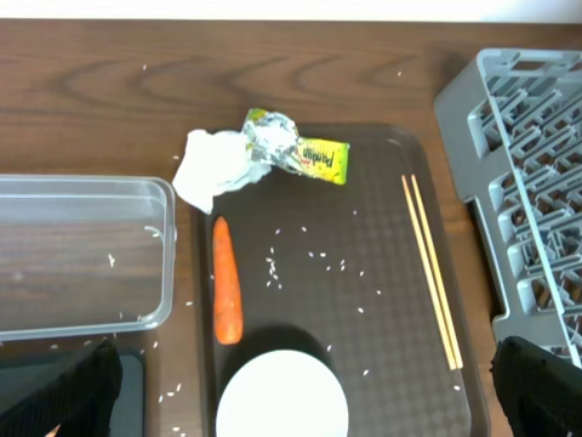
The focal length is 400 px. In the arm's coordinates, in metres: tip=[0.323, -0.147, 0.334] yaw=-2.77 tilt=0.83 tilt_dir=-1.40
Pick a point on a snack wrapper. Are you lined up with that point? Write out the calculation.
Snack wrapper: at (309, 157)
Where the gripper would land if lowered straight down: (234, 361)
Error right in the image ≈ 0.074 m
Error up in the image ≈ 0.239 m
Image right, in the arm's axes = (cos(yaw), sin(yaw)) = (cos(-2.77), sin(-2.77)) = (-0.932, -0.363)
Image up, in the arm's axes = (-sin(yaw), cos(yaw)) = (0.363, -0.932)
Move = error right × image right + error up × image up = 0.074 × (-0.932, -0.363) + 0.239 × (0.363, -0.932) = (0.018, -0.250) m
Goal = tip + move = (0.323, -0.147) + (0.018, -0.250) = (0.341, -0.397) m
Distance to move = √(0.018² + (-0.250)²) = 0.251 m
Lined up (within 0.02 m)? 0.251 ≥ 0.02, so no
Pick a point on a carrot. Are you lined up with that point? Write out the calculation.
Carrot: at (228, 315)
Where the gripper would land if lowered straight down: (234, 361)
Error right in the image ≈ -0.011 m
Error up in the image ≈ 0.044 m
Image right, in the arm's axes = (cos(yaw), sin(yaw)) = (cos(-2.77), sin(-2.77)) = (-0.932, -0.363)
Image up, in the arm's axes = (-sin(yaw), cos(yaw)) = (0.363, -0.932)
Move = error right × image right + error up × image up = -0.011 × (-0.932, -0.363) + 0.044 × (0.363, -0.932) = (0.026, -0.037) m
Goal = tip + move = (0.323, -0.147) + (0.026, -0.037) = (0.349, -0.184) m
Distance to move = √(0.026² + (-0.037)²) = 0.045 m
Lined up (within 0.02 m)? 0.045 ≥ 0.02, so no
